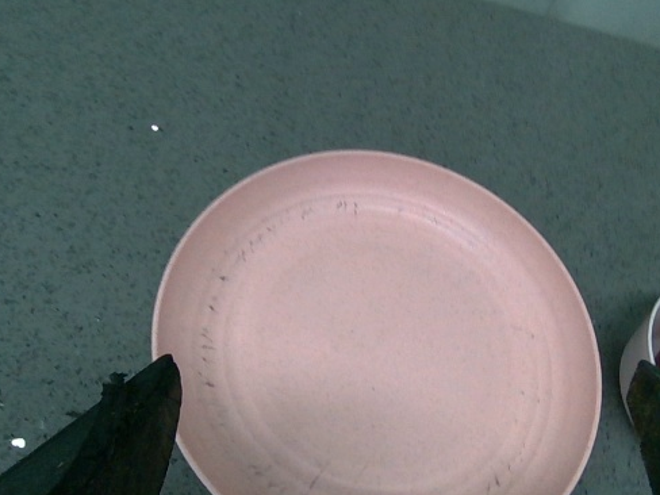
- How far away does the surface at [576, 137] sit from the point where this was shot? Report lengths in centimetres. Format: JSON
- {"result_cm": 41.8}
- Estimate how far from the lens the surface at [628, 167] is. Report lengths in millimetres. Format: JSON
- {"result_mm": 409}
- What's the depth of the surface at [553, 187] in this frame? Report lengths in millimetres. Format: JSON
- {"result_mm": 381}
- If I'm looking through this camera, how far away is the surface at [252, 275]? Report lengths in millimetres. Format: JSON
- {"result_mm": 285}
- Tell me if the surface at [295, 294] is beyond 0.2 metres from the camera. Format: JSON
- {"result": true}
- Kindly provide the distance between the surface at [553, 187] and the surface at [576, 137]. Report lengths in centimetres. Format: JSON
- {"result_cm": 6.5}
